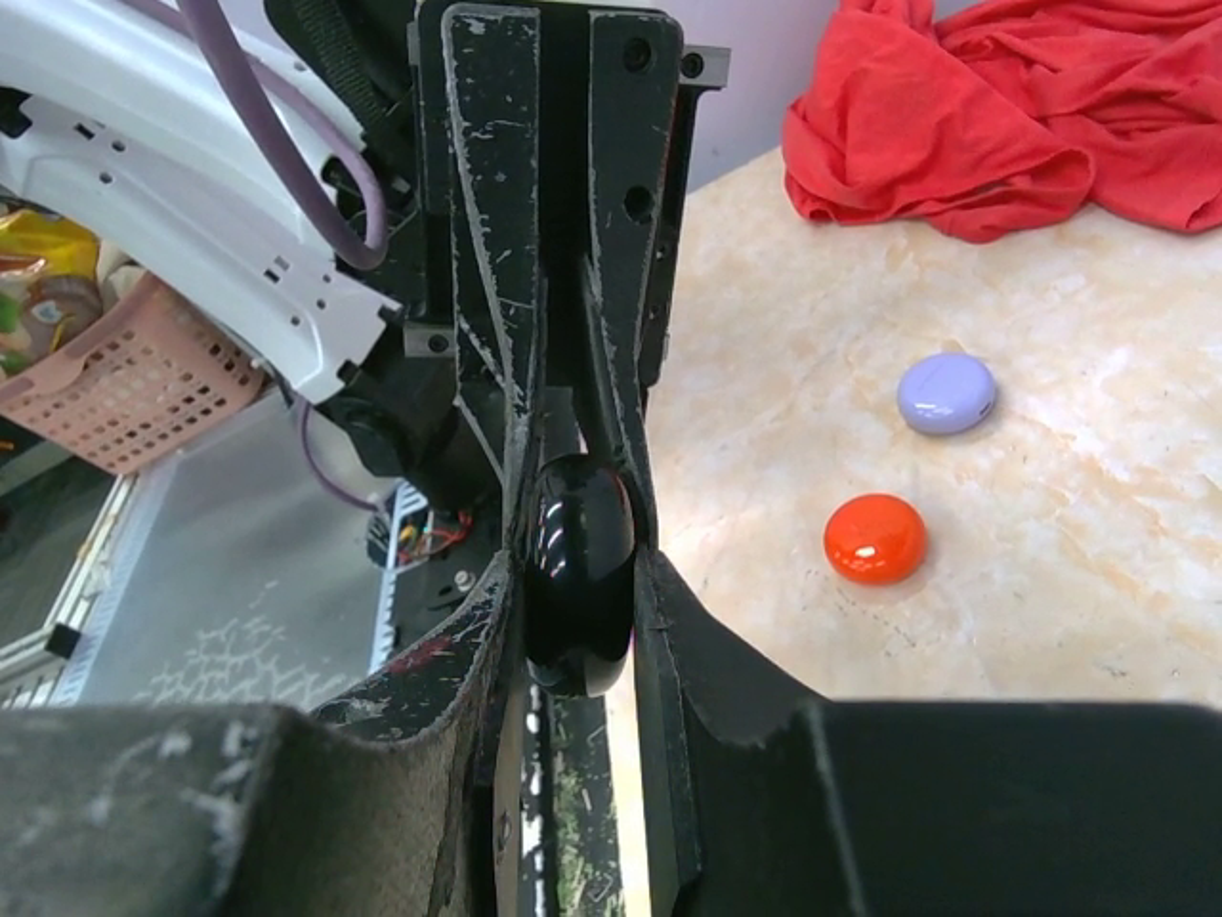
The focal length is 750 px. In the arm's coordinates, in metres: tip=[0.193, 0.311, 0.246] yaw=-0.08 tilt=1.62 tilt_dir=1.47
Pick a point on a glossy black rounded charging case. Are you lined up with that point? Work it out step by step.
Glossy black rounded charging case: at (579, 545)
Spot straight below the gripper: (592, 566)
Error right in the picture ≈ 0.006 m
Error up in the picture ≈ -0.008 m (measured parallel to the ground, though from here the point appears above the landing spot)
Picture right, in the arm's axes = (cos(yaw), sin(yaw)) = (cos(-0.08), sin(-0.08)) = (0.997, -0.080)
Picture up, in the arm's axes = (-sin(yaw), cos(yaw)) = (0.080, 0.997)
Move = error right × picture right + error up × picture up = 0.006 × (0.997, -0.080) + (-0.008) × (0.080, 0.997) = (0.005, -0.008) m
New position = tip + move = (0.193, 0.311) + (0.005, -0.008) = (0.198, 0.303) m
Distance to move = √(0.005² + (-0.008)²) = 0.009 m
Lined up (within 0.02 m)? 0.009 < 0.02, so yes
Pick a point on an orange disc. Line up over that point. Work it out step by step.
Orange disc: at (873, 537)
Spot straight below the gripper: (592, 566)
Error right in the picture ≈ 0.047 m
Error up in the picture ≈ 0.136 m
Picture right, in the arm's axes = (cos(yaw), sin(yaw)) = (cos(-0.08), sin(-0.08)) = (0.997, -0.080)
Picture up, in the arm's axes = (-sin(yaw), cos(yaw)) = (0.080, 0.997)
Move = error right × picture right + error up × picture up = 0.047 × (0.997, -0.080) + 0.136 × (0.080, 0.997) = (0.058, 0.132) m
New position = tip + move = (0.193, 0.311) + (0.058, 0.132) = (0.251, 0.443) m
Distance to move = √(0.058² + 0.132²) = 0.144 m
Lined up before the move (within 0.02 m)? 0.144 ≥ 0.02, so no
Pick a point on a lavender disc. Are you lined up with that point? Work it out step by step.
Lavender disc: at (946, 392)
Spot straight below the gripper: (592, 566)
Error right in the picture ≈ 0.104 m
Error up in the picture ≈ 0.211 m
Picture right, in the arm's axes = (cos(yaw), sin(yaw)) = (cos(-0.08), sin(-0.08)) = (0.997, -0.080)
Picture up, in the arm's axes = (-sin(yaw), cos(yaw)) = (0.080, 0.997)
Move = error right × picture right + error up × picture up = 0.104 × (0.997, -0.080) + 0.211 × (0.080, 0.997) = (0.121, 0.202) m
New position = tip + move = (0.193, 0.311) + (0.121, 0.202) = (0.314, 0.513) m
Distance to move = √(0.121² + 0.202²) = 0.235 m
Lined up (within 0.02 m)? 0.235 ≥ 0.02, so no
